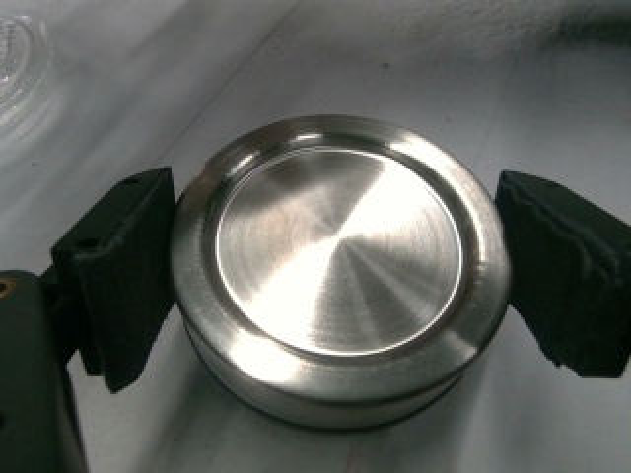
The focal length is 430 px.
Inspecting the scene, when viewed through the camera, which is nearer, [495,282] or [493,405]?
[495,282]

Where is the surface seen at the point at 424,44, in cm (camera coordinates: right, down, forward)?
(4.5, -7.9, 17.5)

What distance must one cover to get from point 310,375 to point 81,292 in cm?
4.1

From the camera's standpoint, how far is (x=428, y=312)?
8.0cm

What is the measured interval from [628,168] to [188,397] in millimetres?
160

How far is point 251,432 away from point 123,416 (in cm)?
3.1

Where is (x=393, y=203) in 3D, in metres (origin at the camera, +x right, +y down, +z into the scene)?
(0.017, -0.007, 0.093)

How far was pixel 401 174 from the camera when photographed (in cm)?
9.7

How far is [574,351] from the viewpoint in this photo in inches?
3.03

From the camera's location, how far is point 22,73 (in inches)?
6.14

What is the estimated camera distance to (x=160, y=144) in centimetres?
14.3

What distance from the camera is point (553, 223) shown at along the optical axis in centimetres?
8.3

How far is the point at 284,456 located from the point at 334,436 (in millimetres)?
12

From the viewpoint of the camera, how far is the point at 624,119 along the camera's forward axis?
0.530ft

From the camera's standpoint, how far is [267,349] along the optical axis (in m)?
0.073

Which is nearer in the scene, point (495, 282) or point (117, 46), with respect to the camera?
point (495, 282)

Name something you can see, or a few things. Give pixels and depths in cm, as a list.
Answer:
- round brushed-steel lid (338, 259): 8.6 cm

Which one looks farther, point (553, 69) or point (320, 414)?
point (553, 69)
